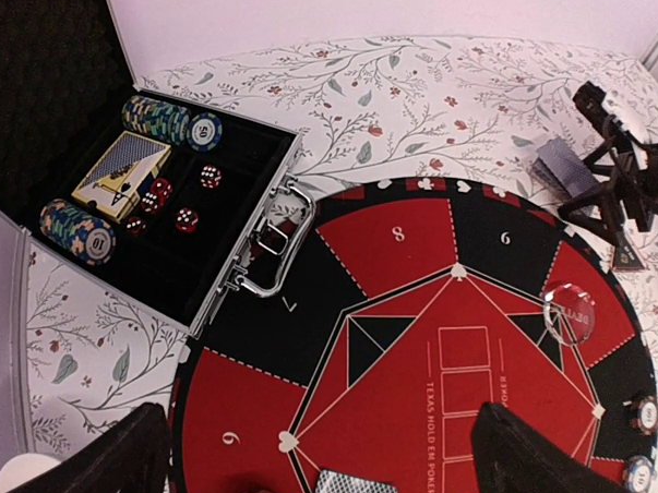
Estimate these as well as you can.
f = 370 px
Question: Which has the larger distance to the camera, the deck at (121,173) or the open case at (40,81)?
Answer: the deck

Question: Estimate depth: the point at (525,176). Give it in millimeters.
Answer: approx. 375mm

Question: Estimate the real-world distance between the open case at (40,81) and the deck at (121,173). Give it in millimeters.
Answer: approx. 119mm

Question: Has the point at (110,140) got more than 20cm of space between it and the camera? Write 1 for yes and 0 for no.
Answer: 1

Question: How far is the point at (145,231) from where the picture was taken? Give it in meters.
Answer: approx. 0.297m

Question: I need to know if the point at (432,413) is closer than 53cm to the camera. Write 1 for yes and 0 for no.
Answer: 1

